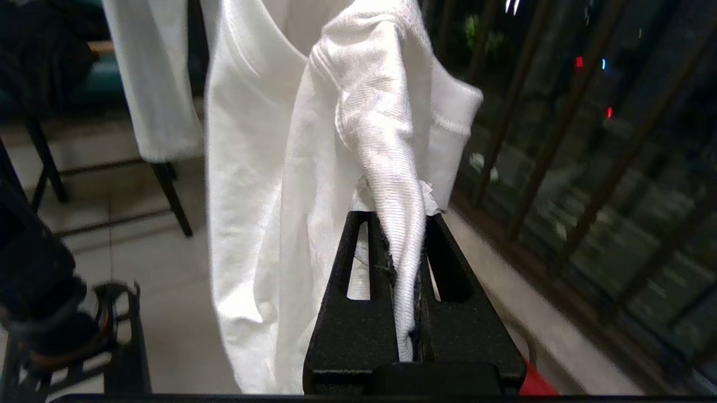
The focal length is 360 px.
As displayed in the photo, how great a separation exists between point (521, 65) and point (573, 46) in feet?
0.377

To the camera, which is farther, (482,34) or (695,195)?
(482,34)

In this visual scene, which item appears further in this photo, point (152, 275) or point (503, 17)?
point (152, 275)

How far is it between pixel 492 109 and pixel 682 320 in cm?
54.6

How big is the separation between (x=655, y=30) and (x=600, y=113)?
144 millimetres

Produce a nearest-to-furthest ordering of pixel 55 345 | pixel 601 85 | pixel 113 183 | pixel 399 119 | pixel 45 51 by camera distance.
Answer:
pixel 399 119 → pixel 55 345 → pixel 601 85 → pixel 45 51 → pixel 113 183

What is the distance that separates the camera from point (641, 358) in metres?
0.642

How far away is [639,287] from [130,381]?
84.0cm

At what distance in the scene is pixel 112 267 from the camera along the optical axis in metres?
1.214

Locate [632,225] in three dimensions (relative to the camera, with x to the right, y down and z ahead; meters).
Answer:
(0.490, 0.043, 0.646)

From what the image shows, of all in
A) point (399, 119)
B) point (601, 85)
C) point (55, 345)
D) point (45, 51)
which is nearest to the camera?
point (399, 119)

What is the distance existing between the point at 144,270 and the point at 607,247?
1317mm

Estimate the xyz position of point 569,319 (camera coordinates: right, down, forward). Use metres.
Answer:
(0.437, 0.246, 0.749)

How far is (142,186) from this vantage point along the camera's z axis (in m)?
1.576

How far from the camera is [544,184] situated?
791mm

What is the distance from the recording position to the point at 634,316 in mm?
670

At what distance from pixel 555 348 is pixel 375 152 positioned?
0.767 metres

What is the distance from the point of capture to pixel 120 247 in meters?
1.289

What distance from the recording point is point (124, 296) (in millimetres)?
581

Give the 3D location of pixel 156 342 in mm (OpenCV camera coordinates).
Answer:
(-567, 391, 998)

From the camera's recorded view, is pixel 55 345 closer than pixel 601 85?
Yes

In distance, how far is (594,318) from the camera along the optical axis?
2.353 ft

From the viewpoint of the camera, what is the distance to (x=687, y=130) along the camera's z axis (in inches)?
21.99
